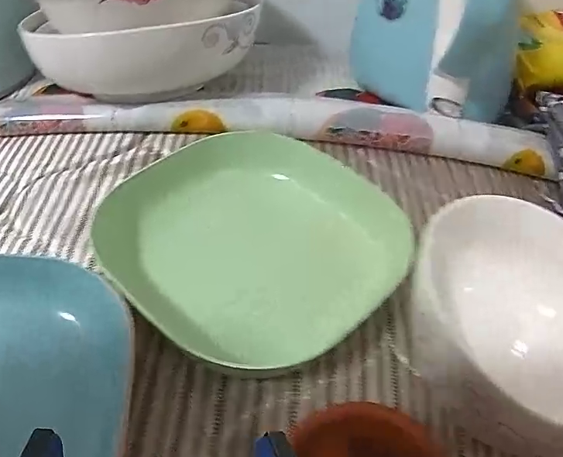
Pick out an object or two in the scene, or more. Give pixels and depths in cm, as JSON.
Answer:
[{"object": "green square plate", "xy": [249, 251], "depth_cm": 25.8}, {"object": "white bowl", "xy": [529, 310], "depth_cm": 22.2}]

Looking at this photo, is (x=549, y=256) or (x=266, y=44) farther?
(x=266, y=44)

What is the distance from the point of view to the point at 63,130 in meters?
0.323

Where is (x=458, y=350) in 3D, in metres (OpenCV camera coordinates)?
(0.063, 0.039, 0.155)

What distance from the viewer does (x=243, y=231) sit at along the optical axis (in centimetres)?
26.8

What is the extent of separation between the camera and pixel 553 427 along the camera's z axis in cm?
13.7

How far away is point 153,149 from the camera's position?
0.320m

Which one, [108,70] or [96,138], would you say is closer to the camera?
[108,70]

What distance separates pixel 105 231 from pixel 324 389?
13.0 centimetres

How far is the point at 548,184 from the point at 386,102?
5.88 inches

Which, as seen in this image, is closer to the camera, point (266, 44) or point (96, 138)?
point (96, 138)

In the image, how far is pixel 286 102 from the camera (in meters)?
0.329

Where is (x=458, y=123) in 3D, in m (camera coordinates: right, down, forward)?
(0.132, -0.080, 0.330)

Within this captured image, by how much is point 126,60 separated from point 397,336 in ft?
0.780

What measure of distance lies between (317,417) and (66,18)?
0.996 ft

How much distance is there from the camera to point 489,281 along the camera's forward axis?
0.740ft

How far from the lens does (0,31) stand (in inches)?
13.76

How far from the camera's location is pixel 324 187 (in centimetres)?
27.4
